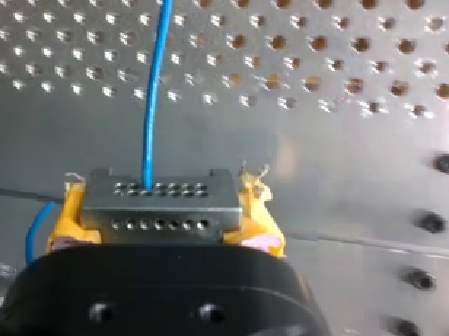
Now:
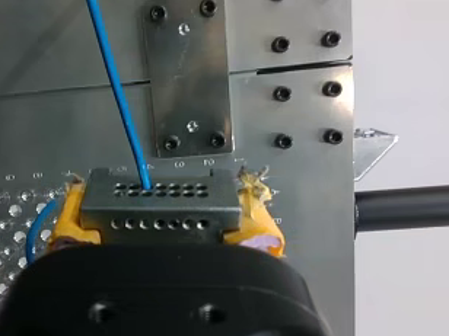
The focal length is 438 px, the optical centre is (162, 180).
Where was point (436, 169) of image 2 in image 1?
out of view
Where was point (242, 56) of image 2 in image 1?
out of view
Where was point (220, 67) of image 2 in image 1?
out of view
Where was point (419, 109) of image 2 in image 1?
out of view
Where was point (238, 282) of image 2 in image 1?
on the gripper
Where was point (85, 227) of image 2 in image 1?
moved
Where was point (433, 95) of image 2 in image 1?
out of view
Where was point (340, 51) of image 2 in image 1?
out of view
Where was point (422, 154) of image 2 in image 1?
out of view
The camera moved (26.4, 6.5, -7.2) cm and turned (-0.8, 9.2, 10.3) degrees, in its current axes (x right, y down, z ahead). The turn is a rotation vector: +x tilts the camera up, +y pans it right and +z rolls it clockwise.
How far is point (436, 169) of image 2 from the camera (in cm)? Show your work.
Match in image 1: out of view, so can't triangulate
Estimated depth: about 32.6 cm
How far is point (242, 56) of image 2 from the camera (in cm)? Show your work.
Match in image 1: out of view, so can't triangulate
Estimated depth: about 27.6 cm
